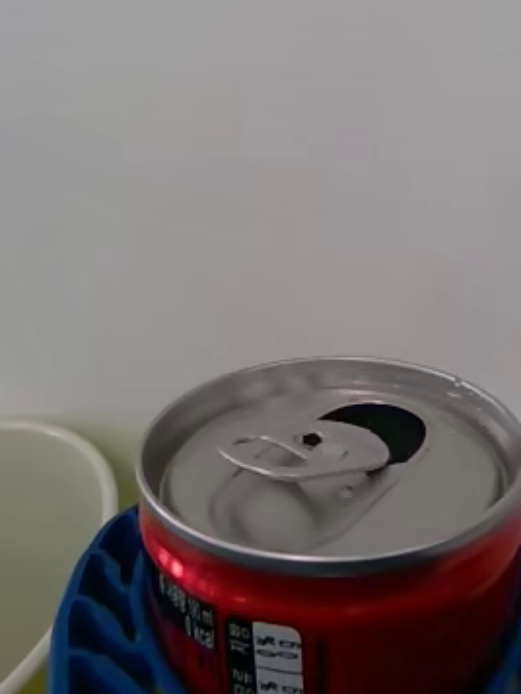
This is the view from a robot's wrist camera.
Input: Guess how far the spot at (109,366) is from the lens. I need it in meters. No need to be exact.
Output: 0.37 meters.
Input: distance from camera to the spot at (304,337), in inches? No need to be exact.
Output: 13 inches.
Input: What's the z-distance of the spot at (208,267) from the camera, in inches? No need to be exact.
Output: 12 inches.
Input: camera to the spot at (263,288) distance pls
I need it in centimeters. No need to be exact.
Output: 31 centimeters.
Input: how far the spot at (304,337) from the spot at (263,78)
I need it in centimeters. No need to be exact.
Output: 11 centimeters.
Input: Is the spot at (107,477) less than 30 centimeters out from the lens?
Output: No.
